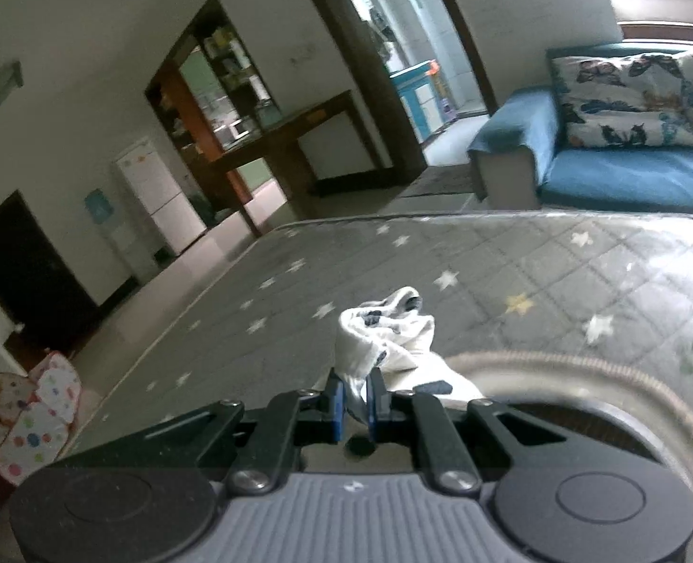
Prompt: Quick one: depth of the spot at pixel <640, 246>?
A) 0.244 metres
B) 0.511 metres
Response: A

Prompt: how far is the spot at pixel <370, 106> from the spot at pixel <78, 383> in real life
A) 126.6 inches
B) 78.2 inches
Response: A

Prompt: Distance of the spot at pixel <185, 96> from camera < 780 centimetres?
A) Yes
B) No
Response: A

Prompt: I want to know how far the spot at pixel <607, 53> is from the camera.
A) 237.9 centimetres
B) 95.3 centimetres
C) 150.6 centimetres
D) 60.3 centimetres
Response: B

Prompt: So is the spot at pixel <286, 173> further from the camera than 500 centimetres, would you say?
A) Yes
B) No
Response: B

